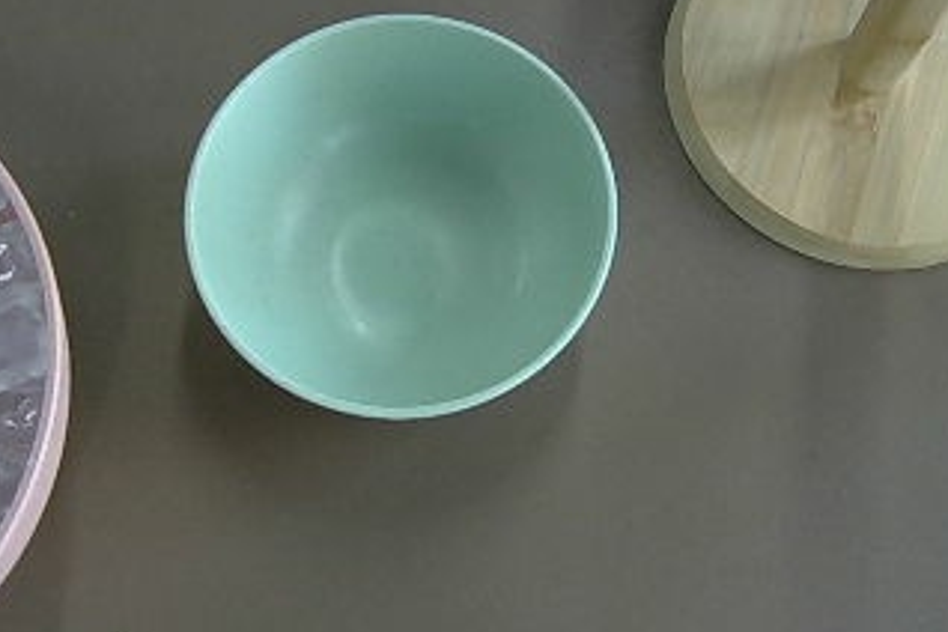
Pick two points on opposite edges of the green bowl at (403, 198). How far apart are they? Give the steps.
Physical span ≈ 13.3 cm
Opposite edges: (186, 217), (615, 217)
Apparent span = 615 - 186 = 429 px
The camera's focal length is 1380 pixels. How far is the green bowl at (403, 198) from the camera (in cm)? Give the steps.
Depth = focal length * physical span / apparent span = 1380 * 13.3 / 429 = 42.8 cm
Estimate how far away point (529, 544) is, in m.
0.455
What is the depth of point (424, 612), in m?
0.447
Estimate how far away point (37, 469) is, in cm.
36.0
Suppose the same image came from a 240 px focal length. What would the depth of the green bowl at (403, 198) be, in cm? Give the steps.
Depth = focal length * physical span / apparent span = 240 * 13.3 / 429 = 7.4 cm
